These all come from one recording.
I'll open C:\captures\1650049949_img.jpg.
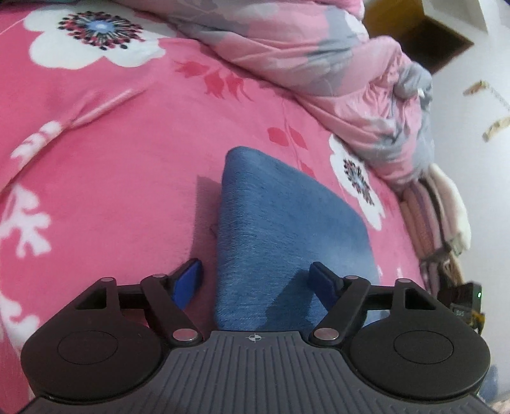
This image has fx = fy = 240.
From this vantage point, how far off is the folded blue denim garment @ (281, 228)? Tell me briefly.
It's 14.7 centimeters away.
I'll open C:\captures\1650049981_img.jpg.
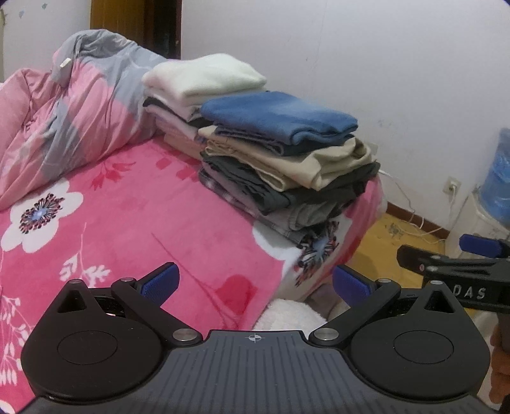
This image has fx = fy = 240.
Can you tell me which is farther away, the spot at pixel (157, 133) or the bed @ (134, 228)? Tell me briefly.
The spot at pixel (157, 133) is further.
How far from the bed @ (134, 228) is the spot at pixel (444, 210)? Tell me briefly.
Close to 140.7 centimeters.
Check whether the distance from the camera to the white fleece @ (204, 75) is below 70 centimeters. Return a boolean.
True
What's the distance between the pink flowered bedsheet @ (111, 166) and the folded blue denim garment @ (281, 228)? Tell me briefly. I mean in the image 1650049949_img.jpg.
It's about 12.1 centimeters.
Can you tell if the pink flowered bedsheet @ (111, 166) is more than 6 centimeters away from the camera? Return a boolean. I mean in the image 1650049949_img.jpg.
True
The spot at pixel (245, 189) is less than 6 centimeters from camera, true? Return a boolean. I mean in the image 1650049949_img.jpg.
False
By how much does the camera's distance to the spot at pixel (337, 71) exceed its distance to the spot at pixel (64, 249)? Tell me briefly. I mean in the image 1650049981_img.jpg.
Roughly 79.3 centimeters farther from the camera.
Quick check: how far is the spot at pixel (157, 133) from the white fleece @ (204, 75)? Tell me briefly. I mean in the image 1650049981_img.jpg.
That's roughly 31.0 centimeters.
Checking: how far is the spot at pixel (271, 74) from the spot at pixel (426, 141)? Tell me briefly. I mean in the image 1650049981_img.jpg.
That's roughly 99.3 centimeters.
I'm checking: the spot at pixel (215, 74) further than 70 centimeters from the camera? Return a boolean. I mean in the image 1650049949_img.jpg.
False
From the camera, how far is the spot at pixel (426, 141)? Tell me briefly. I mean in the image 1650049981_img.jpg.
The depth is 96.3 centimeters.
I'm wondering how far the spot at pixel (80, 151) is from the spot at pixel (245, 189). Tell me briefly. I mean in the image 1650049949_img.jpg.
The distance is about 11.6 centimeters.
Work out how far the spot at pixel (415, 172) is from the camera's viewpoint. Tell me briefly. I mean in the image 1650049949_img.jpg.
72.8 centimeters from the camera.
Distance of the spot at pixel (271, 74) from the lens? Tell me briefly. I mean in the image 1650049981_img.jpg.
Its depth is about 133.5 centimeters.
